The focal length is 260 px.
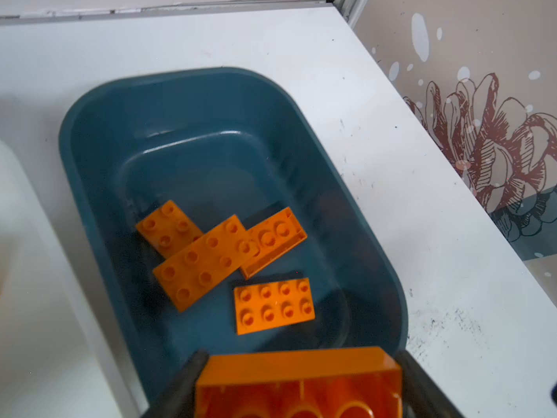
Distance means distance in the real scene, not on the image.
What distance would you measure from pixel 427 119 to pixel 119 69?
0.443m

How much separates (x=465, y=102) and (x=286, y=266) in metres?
0.368

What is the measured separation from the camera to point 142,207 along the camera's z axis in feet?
0.717

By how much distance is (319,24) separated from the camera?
398 mm

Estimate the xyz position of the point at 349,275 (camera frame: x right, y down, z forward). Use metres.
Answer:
(0.063, 0.054, 0.227)

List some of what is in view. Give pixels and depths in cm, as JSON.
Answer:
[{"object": "orange lego", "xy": [297, 388], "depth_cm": 7.7}, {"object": "dark teal container", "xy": [107, 114], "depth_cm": 18.8}]

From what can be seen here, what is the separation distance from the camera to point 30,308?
0.177 m

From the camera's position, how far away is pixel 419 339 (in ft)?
0.811

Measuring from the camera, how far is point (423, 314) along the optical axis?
0.851 ft

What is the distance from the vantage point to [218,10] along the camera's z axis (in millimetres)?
357

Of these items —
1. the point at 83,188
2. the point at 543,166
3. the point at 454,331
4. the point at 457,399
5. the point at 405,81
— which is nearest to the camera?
the point at 83,188

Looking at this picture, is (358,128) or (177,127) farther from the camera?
(358,128)

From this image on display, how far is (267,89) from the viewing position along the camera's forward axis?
0.756ft

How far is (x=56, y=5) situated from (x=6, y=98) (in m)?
0.131

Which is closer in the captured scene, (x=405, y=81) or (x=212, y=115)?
(x=212, y=115)

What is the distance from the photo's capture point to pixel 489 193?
1.308 ft

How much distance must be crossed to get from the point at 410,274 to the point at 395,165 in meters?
0.132

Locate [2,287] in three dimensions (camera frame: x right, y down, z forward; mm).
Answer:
(-169, 45, 177)
